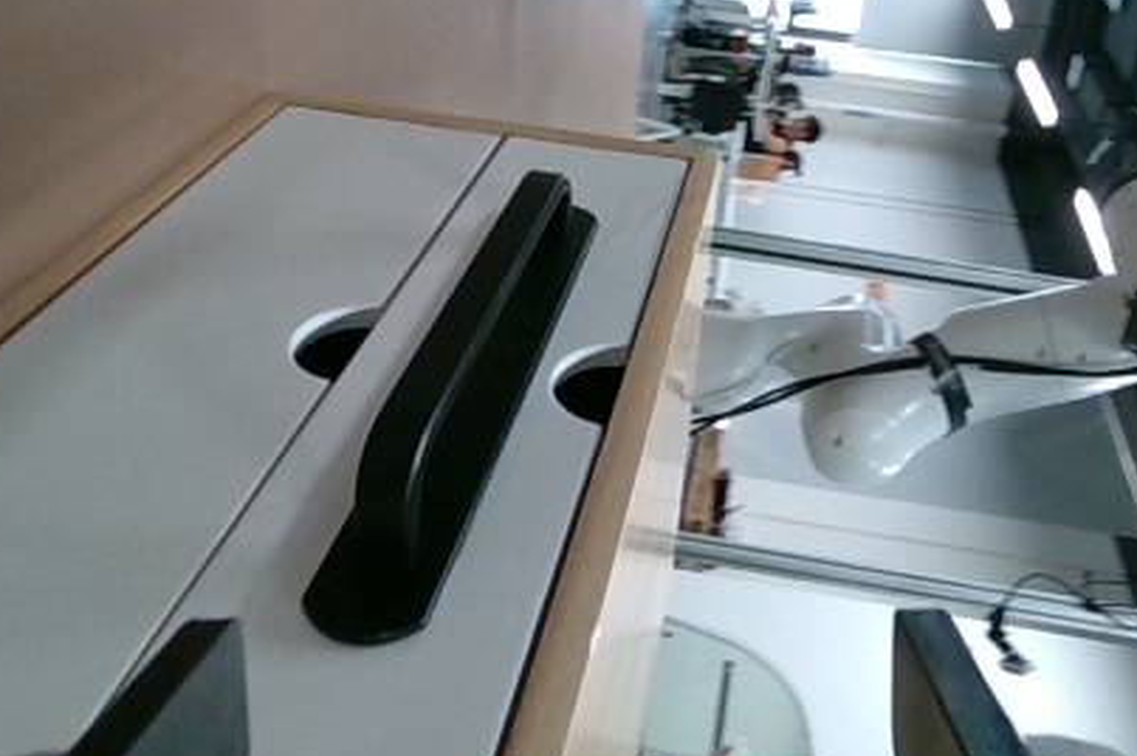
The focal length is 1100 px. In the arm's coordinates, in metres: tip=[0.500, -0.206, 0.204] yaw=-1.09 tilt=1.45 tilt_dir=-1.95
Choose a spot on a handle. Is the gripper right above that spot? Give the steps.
Handle: pixel (382, 548)
Spot straight below the gripper: left of the picture
Error right in the picture ≈ 0.032 m
Error up in the picture ≈ -0.077 m
Picture right, in the arm's axes = (cos(yaw), sin(yaw)) = (cos(-1.09), sin(-1.09)) = (0.462, -0.887)
Picture up, in the arm's axes = (-sin(yaw), cos(yaw)) = (0.887, 0.462)
Move = error right × picture right + error up × picture up = 0.032 × (0.462, -0.887) + (-0.077) × (0.887, 0.462) = (-0.054, -0.064) m
New position = tip + move = (0.500, -0.206) + (-0.054, -0.064) = (0.446, -0.270) m
Length of the move = √((-0.054)² + (-0.064)²) = 0.084 m
Lined up (within 0.02 m)? 0.084 ≥ 0.02, so no
